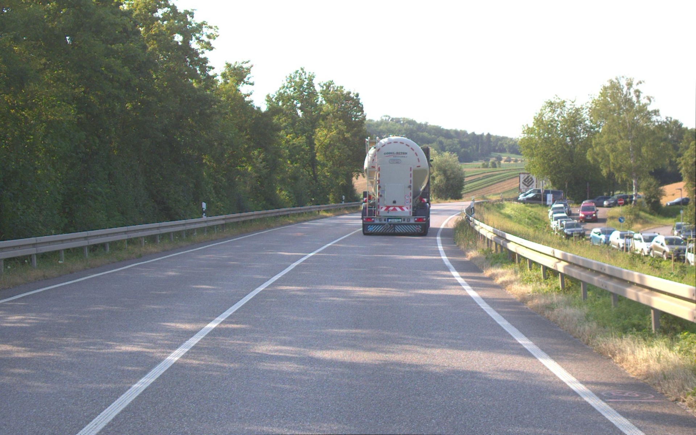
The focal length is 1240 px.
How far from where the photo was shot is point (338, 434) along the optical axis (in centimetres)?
814

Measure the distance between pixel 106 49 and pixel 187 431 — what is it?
26.6m

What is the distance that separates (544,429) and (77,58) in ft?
101

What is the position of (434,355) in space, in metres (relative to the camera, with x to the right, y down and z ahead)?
(0.89, 1.41, 12.41)

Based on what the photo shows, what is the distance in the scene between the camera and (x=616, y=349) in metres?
12.4

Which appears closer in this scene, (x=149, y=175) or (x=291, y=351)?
(x=291, y=351)

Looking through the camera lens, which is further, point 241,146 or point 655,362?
point 241,146

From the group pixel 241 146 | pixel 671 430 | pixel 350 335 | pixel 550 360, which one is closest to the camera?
pixel 671 430

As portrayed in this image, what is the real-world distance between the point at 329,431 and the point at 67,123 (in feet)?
96.1

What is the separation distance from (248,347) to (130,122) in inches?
1261

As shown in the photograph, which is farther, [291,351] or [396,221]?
[396,221]

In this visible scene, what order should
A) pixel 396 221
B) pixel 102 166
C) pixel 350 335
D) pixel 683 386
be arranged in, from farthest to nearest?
1. pixel 396 221
2. pixel 102 166
3. pixel 350 335
4. pixel 683 386

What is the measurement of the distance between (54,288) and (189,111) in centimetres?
2558

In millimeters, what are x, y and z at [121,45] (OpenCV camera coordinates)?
(-7414, -5527, 41124)

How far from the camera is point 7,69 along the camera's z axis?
1115 inches

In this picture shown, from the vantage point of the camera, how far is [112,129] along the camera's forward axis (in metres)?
40.6

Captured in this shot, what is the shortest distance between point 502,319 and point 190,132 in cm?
3395

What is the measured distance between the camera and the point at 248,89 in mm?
64690

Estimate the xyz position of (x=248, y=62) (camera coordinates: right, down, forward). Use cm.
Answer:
(-518, -797, 6605)

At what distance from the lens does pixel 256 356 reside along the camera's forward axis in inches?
481

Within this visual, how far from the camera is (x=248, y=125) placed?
63.9 meters

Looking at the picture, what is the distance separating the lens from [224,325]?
15.0 meters

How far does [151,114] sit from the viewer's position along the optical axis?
149 feet
